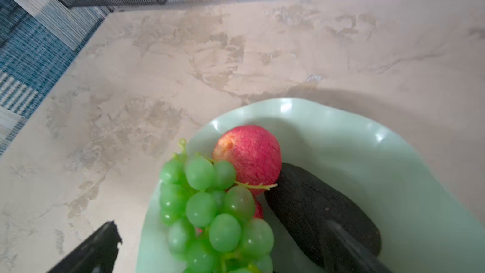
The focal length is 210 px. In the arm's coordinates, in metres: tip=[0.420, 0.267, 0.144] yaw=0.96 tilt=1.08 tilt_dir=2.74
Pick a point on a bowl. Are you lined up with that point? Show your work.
Bowl: pixel (439, 250)
Where the gripper would land, going straight down: (233, 240)
Error right in the image ~ 0.106 m
Error up in the image ~ -0.006 m
Image right, in the arm's axes = (cos(yaw), sin(yaw)) = (cos(0.96), sin(0.96)) = (0.574, 0.819)
Image up, in the arm's axes = (-sin(yaw), cos(yaw)) = (-0.819, 0.574)
Move = error right * image right + error up * image up = 0.106 * (0.574, 0.819) + (-0.006) * (-0.819, 0.574) = (0.066, 0.083) m
Goal = tip + move = (0.420, 0.267) + (0.066, 0.083) = (0.486, 0.350) m
Distance to move = sqrt(0.066**2 + 0.083**2) = 0.106 m
Lined up (within 0.02 m)? 0.106 >= 0.02, so no
